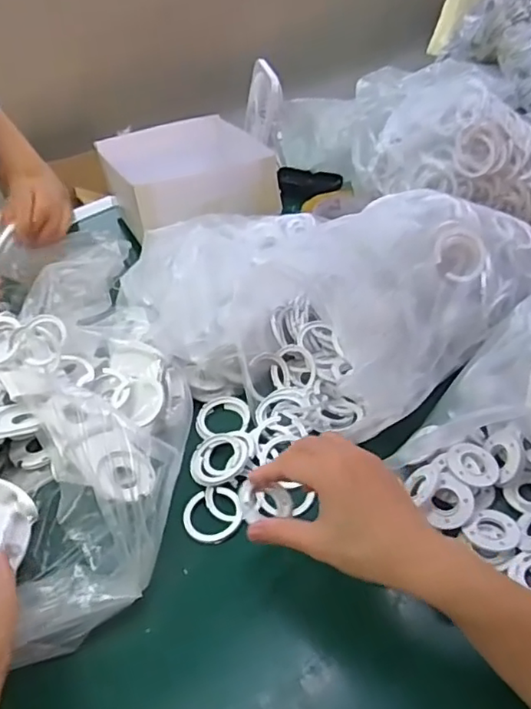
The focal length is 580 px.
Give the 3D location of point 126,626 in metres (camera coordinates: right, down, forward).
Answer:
(-0.105, 0.208, 0.435)

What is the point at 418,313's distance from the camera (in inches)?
20.83

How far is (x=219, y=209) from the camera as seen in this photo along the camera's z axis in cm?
78.9

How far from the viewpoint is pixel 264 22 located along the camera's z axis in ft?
6.68

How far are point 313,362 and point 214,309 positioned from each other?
0.371ft

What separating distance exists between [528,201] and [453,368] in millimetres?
313

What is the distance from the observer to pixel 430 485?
1.533 ft

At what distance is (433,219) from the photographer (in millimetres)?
554

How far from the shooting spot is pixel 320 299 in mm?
507

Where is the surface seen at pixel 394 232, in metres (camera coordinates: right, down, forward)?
(0.115, -0.107, 0.518)

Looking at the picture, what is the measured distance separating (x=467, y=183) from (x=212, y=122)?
39.5 cm

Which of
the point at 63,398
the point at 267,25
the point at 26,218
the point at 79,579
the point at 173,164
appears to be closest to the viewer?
the point at 79,579

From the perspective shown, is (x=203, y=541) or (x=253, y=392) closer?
(x=203, y=541)

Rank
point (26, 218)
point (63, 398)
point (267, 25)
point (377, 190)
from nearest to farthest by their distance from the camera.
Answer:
point (63, 398) → point (26, 218) → point (377, 190) → point (267, 25)

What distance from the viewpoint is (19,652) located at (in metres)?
0.41

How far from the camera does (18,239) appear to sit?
27.22 inches

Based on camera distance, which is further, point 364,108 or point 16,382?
point 364,108

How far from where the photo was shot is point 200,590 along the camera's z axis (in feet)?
1.50

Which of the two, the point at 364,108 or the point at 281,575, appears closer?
the point at 281,575

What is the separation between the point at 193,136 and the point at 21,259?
0.32m

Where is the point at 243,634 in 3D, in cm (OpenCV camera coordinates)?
(-1.7, 22.0, 44.4)

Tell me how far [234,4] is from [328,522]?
2.06m

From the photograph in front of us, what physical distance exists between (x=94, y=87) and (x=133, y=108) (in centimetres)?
13.9
